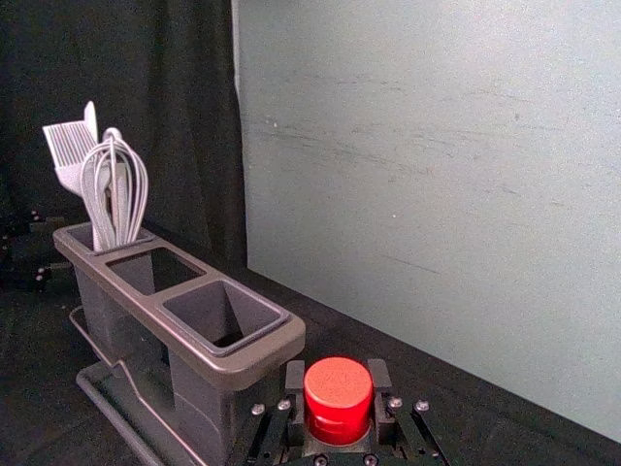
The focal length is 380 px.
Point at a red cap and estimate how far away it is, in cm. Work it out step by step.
Position in the image: (339, 398)
Edge pixels: (338, 356), (338, 445)
Apparent span = 445 - 356 = 89 px
True span ~ 2.7 cm
Distance from the camera = focal length * true span / apparent span = 380 * 2.7 / 89 = 11.5 cm
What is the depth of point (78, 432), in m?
0.329
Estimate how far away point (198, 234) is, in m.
1.058
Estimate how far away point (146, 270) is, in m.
0.294
